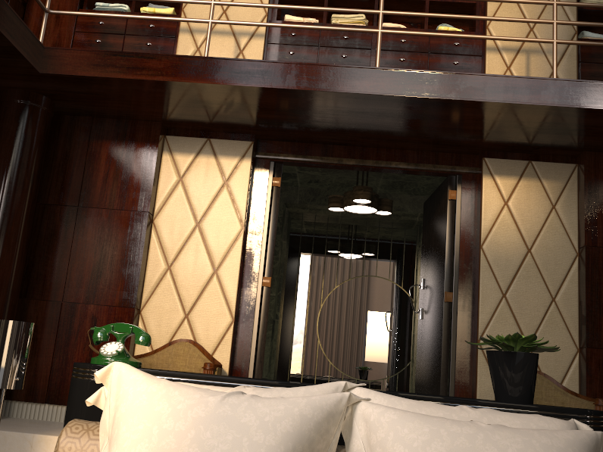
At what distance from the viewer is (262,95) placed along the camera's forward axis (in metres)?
3.80

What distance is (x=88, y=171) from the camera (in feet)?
14.2

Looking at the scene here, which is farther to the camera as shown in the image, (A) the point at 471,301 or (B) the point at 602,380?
(A) the point at 471,301

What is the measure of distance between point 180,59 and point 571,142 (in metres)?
2.40

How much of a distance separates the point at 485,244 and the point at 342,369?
7.32 ft

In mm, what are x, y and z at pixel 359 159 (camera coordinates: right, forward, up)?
(386, 4481, 445)

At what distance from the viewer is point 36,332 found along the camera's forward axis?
4101 mm

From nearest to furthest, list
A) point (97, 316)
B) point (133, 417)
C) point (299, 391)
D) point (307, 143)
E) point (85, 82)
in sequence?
point (133, 417) < point (299, 391) < point (85, 82) < point (97, 316) < point (307, 143)

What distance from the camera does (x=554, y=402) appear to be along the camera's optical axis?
3844 millimetres

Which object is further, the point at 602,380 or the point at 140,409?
the point at 602,380

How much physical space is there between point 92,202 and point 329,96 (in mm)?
1683

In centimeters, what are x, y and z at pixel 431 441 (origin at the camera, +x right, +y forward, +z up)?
(23, 121, -39)

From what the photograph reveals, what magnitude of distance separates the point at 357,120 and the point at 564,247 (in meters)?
1.52

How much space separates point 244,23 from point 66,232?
5.63 feet

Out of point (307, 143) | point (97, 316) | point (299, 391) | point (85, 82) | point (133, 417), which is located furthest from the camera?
point (307, 143)

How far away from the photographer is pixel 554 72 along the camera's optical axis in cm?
370

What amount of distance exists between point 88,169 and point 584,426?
347 centimetres

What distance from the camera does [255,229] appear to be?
4.43m

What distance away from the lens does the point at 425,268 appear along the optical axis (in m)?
4.97

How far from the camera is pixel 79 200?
14.1 ft

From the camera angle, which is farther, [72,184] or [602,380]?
[72,184]

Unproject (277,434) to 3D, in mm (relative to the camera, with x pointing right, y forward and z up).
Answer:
(-43, 1213, -376)

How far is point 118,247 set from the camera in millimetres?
4196
